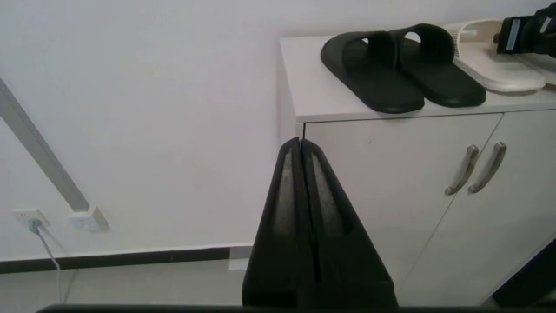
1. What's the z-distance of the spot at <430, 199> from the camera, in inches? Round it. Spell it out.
nineteen inches
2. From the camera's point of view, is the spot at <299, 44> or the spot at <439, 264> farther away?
the spot at <439, 264>
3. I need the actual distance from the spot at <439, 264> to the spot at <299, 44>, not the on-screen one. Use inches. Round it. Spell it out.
twenty-three inches
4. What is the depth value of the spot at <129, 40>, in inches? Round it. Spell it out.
twenty-two inches
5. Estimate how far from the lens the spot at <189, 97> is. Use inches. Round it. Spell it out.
twenty-six inches
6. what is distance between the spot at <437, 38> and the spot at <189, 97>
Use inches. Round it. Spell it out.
twenty inches
